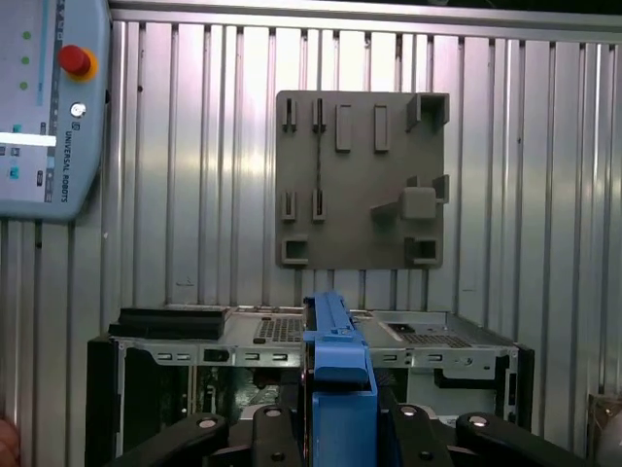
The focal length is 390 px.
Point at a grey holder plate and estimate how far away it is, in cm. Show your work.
Position in the image: (363, 184)
Edges: (361, 269), (363, 93)
Size in the image = sqrt((363 - 361)**2 + (269 - 93)**2) = 176 px
Physical size ~ 21.6 cm
Depth = focal length * physical size / size in the image = 390 * 21.6 / 176 = 47.9 cm
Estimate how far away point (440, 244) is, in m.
0.480
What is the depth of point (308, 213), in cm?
46.9
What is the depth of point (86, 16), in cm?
42.8
